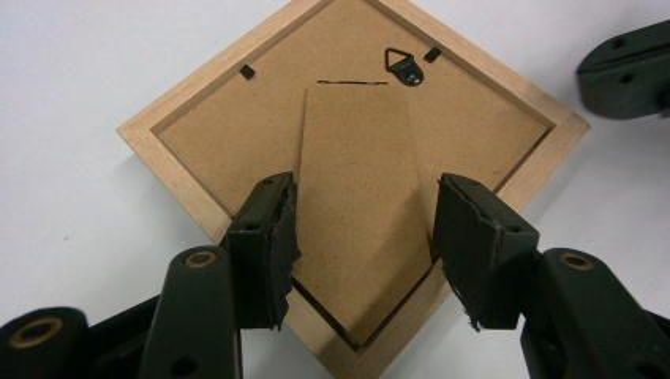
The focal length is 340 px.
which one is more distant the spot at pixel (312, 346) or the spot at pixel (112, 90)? The spot at pixel (112, 90).
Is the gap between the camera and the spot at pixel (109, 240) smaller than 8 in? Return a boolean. True
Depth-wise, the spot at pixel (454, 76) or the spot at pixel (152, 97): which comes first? The spot at pixel (454, 76).
